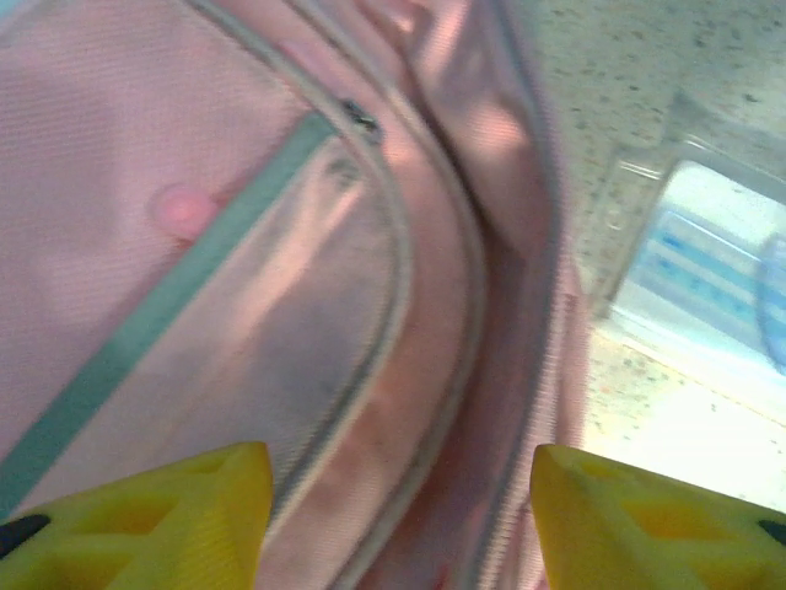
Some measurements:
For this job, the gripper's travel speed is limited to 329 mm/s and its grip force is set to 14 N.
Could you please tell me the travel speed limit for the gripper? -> 329 mm/s
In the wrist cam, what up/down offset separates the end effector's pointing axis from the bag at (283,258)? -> Go 27 mm up.
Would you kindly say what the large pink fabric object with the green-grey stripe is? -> It appears to be a pink fabric bag, such as a backpack.
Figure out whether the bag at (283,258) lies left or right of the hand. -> Left!
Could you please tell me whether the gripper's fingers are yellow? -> Yes, they are yellow.
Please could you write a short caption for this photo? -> A robot gripper hovers over a pink fabric bag beside a clear plastic item on a speckled surface.
